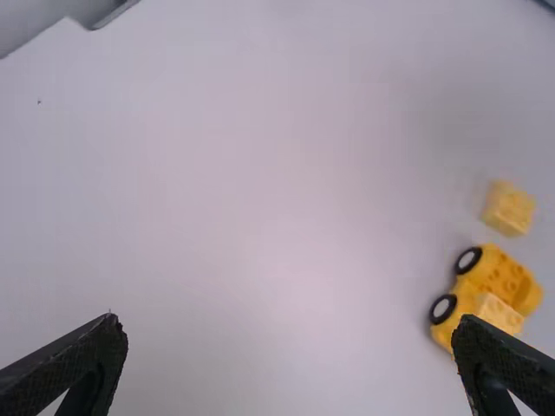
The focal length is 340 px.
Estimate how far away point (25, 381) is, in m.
0.061
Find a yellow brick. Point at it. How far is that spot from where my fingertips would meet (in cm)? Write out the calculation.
Where the fingertips would meet: pixel (286, 334), depth ≈ 9.5 cm
Yellow brick: pixel (509, 208), depth ≈ 29.4 cm
Ahead = object depth − fingertip depth = 29.4 − 9.5 = 19.9 cm
Right of the fingertips ≈ 19.6 cm
Down from the fingertips ≈ -3.7 cm
Distance = √(ahead² + right² + down²) = √(19.9² + 19.6² + (-3.7)²) = 28.2 cm
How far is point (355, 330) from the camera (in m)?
0.263
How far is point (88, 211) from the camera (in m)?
0.260
